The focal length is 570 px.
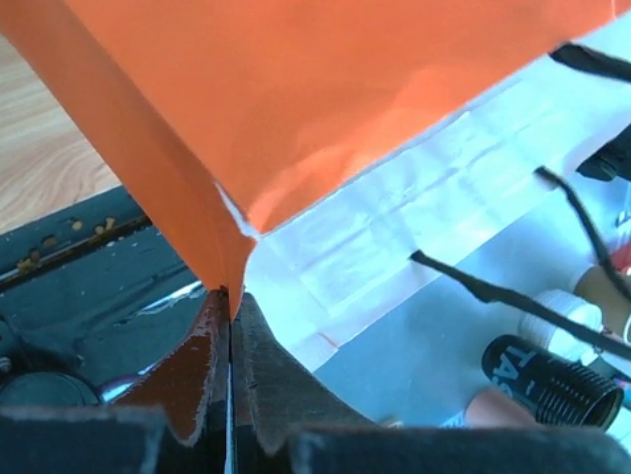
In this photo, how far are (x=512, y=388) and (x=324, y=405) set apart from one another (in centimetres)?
72.3

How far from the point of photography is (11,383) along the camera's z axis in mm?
367

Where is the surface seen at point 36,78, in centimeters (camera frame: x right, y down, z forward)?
(-16.3, -9.3, 31.4)

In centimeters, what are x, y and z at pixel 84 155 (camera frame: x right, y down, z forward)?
(-14.8, -5.2, 35.0)

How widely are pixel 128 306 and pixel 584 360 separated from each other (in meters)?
0.653

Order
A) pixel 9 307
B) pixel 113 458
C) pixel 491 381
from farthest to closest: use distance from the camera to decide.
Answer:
pixel 491 381 → pixel 9 307 → pixel 113 458

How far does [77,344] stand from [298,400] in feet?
1.192

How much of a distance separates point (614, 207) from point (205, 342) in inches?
33.48

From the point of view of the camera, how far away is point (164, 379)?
85 mm

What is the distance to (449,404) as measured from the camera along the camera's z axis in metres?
0.777

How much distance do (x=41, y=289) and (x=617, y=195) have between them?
0.754 metres

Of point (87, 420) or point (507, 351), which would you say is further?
point (507, 351)

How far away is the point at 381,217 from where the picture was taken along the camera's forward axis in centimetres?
24.3

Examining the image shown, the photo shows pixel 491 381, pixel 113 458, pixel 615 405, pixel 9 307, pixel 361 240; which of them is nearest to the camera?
pixel 113 458

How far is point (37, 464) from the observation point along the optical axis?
0.030 meters

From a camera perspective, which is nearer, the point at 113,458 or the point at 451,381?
the point at 113,458

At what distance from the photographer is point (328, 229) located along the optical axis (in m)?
0.234

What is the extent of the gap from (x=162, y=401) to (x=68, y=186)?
0.314m

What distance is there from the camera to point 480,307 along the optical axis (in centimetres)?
72.5

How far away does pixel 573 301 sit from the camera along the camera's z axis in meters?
0.784

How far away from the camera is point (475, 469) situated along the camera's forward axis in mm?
33

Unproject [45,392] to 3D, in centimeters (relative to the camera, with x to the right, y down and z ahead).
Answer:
(-18.8, 10.9, 37.6)

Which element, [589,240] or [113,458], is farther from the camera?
[589,240]
